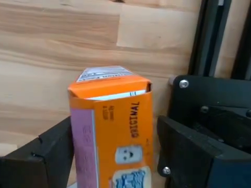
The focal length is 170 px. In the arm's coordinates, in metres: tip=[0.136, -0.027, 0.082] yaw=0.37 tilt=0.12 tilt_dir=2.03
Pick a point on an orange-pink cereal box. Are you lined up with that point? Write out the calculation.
Orange-pink cereal box: at (112, 131)
Where the gripper would land: (120, 123)
Gap right in the picture ~ -0.007 m
Gap up in the picture ~ 0.009 m, ignoring height (the point only appears below the landing spot because of the viewpoint)
Picture right, in the arm's axes = (cos(yaw), sin(yaw)) = (cos(0.37), sin(0.37)) = (0.932, 0.362)
Picture up, in the arm's axes = (-sin(yaw), cos(yaw)) = (-0.362, 0.932)
Move = gap right * picture right + gap up * picture up = -0.007 * (0.932, 0.362) + 0.009 * (-0.362, 0.932) = (-0.010, 0.006) m
Target = tip + move = (0.136, -0.027) + (-0.010, 0.006) = (0.126, -0.021) m
Length of the move = sqrt((-0.010)**2 + 0.006**2) = 0.012 m
Lined up (within 0.02 m)? 0.012 < 0.02, so yes
